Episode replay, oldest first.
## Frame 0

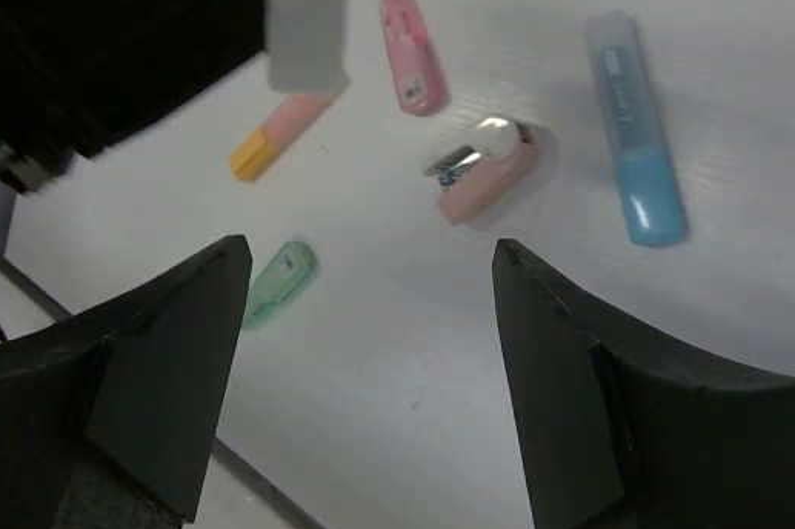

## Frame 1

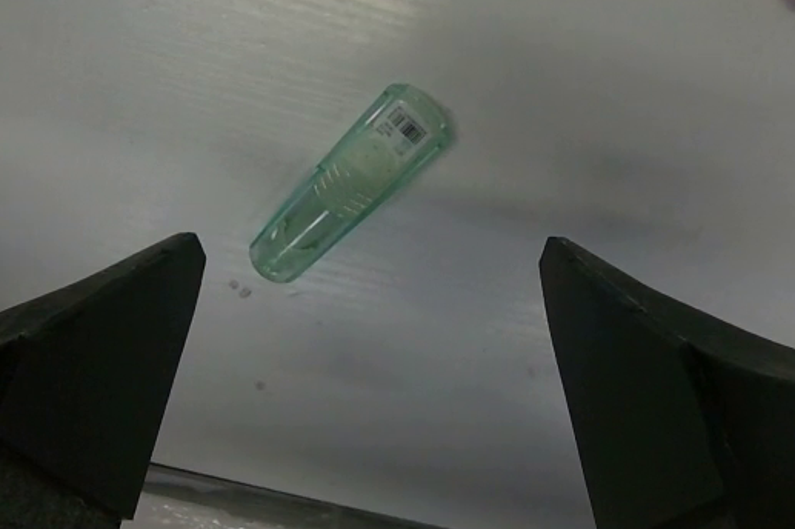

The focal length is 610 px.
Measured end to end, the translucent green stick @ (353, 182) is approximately 8.6 cm.
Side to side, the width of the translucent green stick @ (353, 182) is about 2.4 cm.
